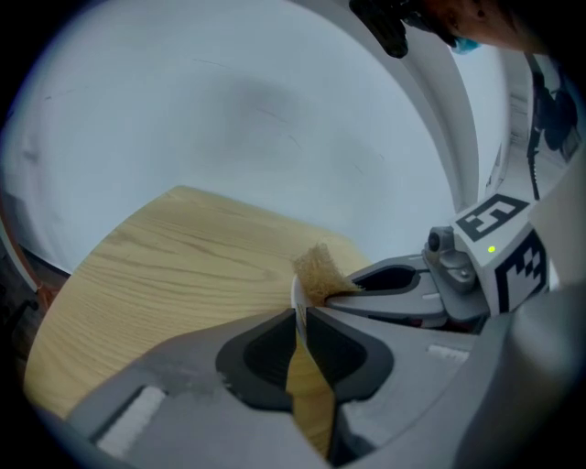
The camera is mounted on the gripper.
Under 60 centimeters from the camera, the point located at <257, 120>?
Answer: Yes.
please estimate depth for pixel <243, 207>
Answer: 32.6 centimeters.
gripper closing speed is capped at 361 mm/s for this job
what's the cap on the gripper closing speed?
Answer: 361 mm/s
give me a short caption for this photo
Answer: two grippers meet around a small tan piece over a wood-grain board.
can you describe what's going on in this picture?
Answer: a wide, round-edged view looks past a grey gripper with dark fingertips toward a light wood-grain board on a pale surface. another gripper with black and white square markers comes in from the right, next to a rough tan piece near the fingertips. part of a hand or arm shows at the top right.
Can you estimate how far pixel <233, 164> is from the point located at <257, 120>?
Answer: 12.1 centimeters.
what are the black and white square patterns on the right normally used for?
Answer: letting cameras track position
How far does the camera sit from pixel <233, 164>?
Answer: 30.4 centimeters.
